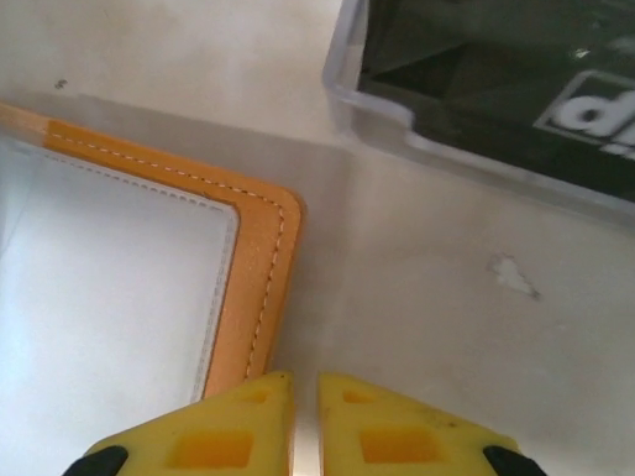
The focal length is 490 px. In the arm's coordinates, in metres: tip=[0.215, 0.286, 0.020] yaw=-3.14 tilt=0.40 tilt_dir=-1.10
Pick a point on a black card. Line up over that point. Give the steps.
Black card: at (526, 46)
Going straight down, the gripper lands at: (318, 366)
Gap right in the picture ≈ 0.032 m
Gap up in the picture ≈ 0.059 m
Picture right, in the arm's axes = (cos(yaw), sin(yaw)) = (cos(-3.14), sin(-3.14)) = (-1.000, -0.002)
Picture up, in the arm's axes = (-sin(yaw), cos(yaw)) = (0.002, -1.000)
Move = gap right × picture right + gap up × picture up = 0.032 × (-1.000, -0.002) + 0.059 × (0.002, -1.000) = (-0.032, -0.059) m
Target = tip + move = (0.215, 0.286) + (-0.032, -0.059) = (0.183, 0.227) m
Distance to move = √((-0.032)² + (-0.059)²) = 0.067 m
Already lined up (within 0.02 m)? 0.067 ≥ 0.02, so no
